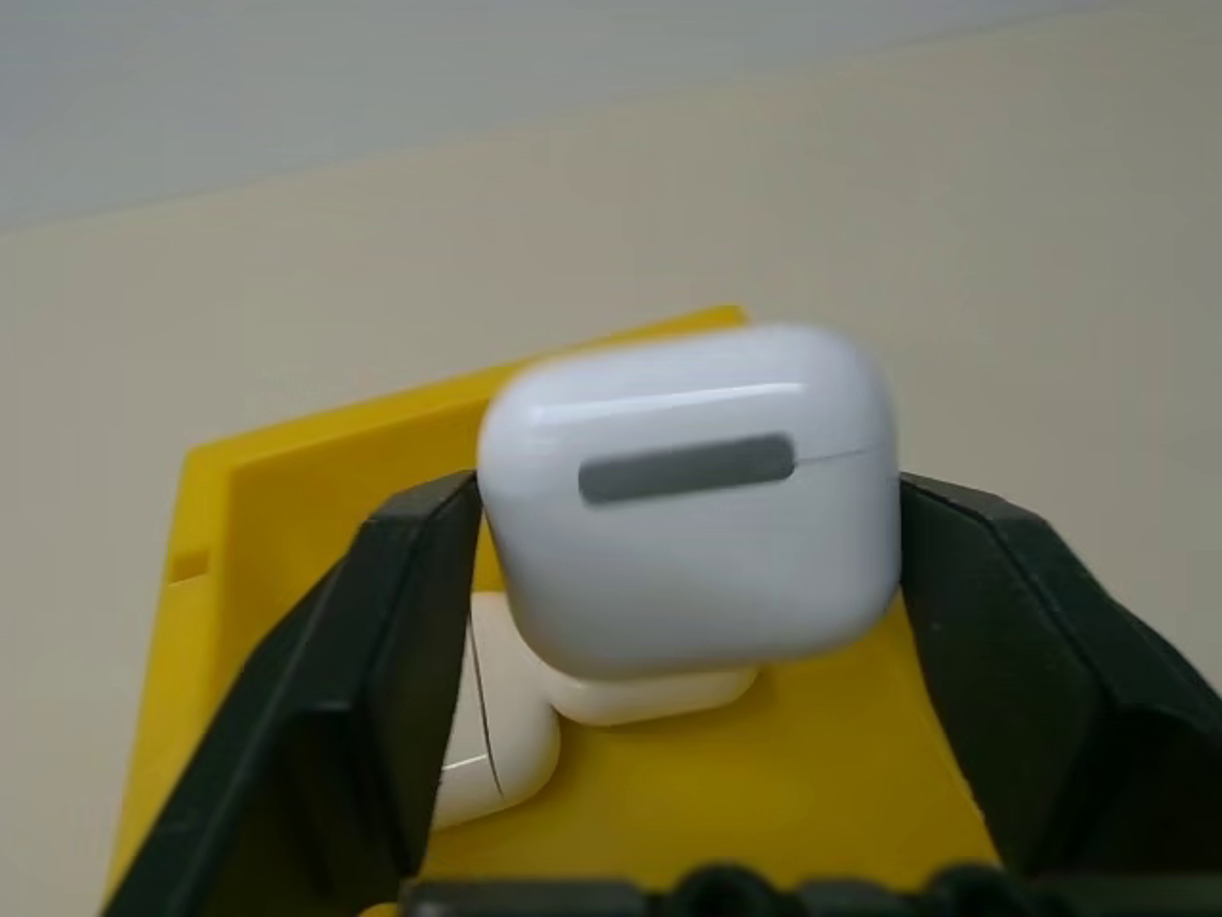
Operator: Teleop here, how wide is the white case @ (692,499) so I can set the jaws? Use a full sentence.
Robot: Width-wise, the white case @ (692,499) comes in at 4.7 centimetres.
Operator: Range to the white case @ (692,499)? Use a full sentence.
Robot: The distance from the camera to the white case @ (692,499) is 8.6 centimetres.
